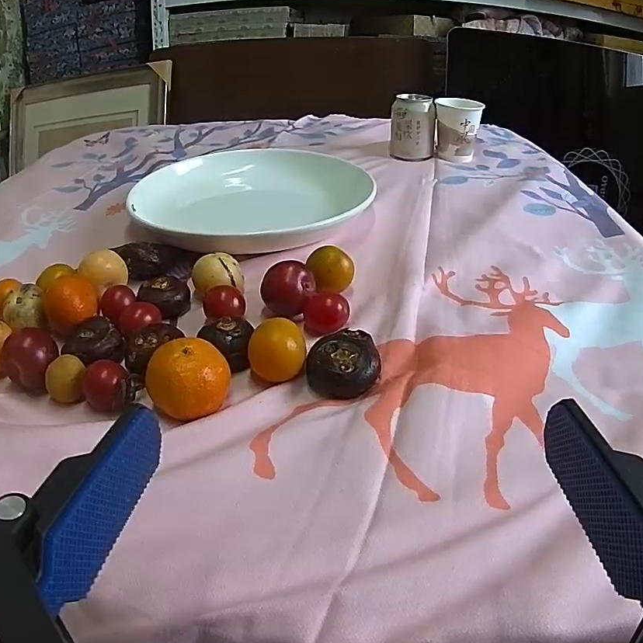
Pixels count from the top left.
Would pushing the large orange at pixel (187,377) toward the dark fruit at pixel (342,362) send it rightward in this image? Yes.
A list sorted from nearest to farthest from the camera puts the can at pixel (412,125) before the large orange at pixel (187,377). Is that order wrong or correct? Wrong.
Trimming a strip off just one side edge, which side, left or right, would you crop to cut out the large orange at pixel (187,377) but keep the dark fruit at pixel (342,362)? Left.
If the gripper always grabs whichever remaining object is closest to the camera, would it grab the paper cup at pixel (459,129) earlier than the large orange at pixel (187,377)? No.
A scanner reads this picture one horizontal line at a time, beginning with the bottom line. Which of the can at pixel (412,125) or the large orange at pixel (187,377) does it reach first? The large orange.
